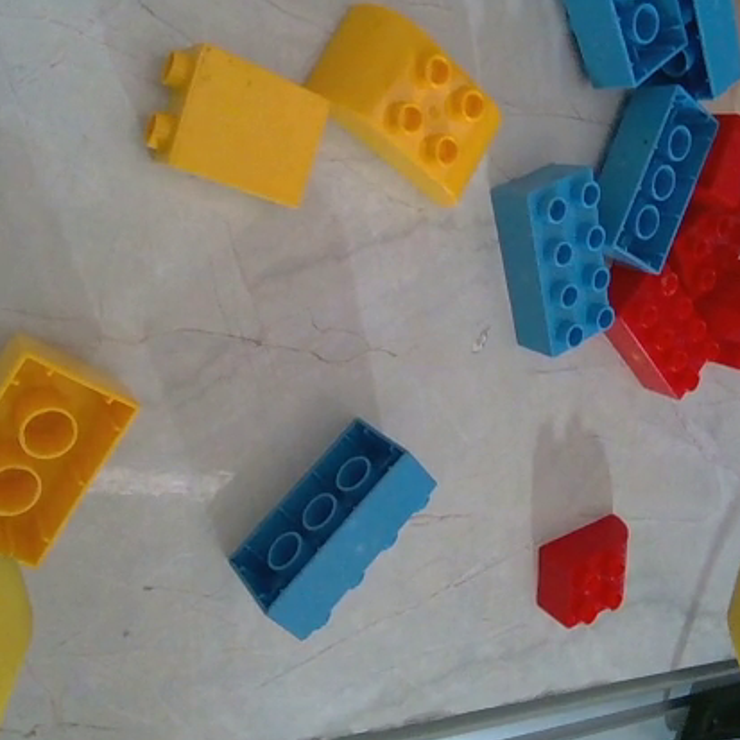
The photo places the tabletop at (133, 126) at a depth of 18.3 centimetres.
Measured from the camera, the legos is 21.3 centimetres away.
